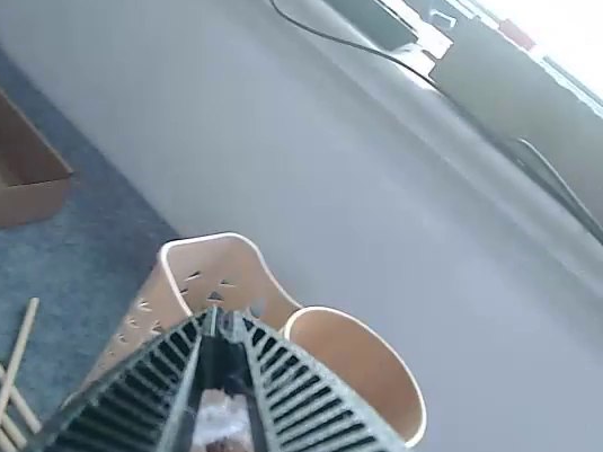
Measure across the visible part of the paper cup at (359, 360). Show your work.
Real size ≈ 7.3 cm
Edge pixels: (301, 309), (426, 419)
Size in pixels = sqrt((426 - 301)^2 + (419 - 309)^2) = 167 px
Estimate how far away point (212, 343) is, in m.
0.116
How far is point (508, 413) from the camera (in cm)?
42.2
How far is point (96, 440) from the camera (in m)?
0.083
